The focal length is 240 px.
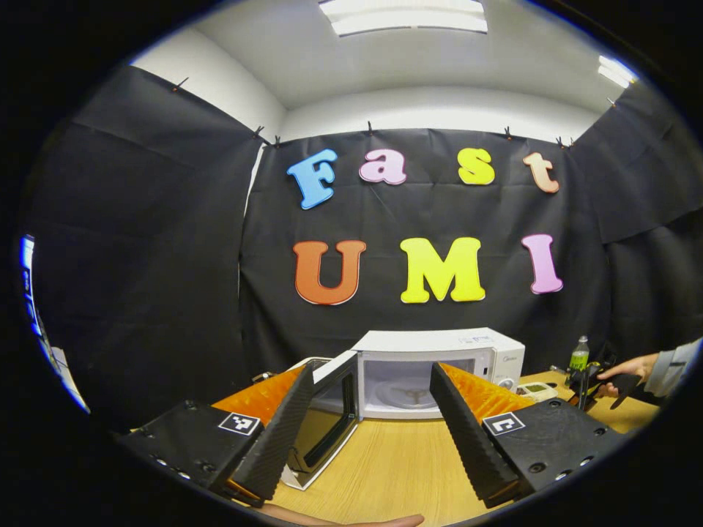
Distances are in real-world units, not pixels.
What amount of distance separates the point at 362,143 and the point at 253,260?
817 mm

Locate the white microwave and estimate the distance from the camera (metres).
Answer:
(441, 344), 0.473 metres

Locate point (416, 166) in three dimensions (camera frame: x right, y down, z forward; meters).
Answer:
(0.286, -0.509, 0.960)

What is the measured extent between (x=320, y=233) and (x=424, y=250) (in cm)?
43.7

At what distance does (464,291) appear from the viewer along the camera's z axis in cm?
81.0

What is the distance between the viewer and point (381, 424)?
438 millimetres

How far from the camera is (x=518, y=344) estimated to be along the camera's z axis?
0.38 meters

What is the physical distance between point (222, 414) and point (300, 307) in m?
0.87

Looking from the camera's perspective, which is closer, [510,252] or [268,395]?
[268,395]

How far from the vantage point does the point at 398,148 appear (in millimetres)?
994

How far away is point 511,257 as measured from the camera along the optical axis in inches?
30.52

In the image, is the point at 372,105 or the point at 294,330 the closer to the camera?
the point at 294,330

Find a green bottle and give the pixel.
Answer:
(578, 355)

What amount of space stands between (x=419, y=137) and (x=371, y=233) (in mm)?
634

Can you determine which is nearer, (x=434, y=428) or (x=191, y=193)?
(x=434, y=428)

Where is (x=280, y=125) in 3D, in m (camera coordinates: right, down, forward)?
(-0.703, -1.436, 1.740)

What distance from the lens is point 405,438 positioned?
36.4cm

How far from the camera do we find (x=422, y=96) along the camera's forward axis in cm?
147.7

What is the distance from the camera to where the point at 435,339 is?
53.2 cm
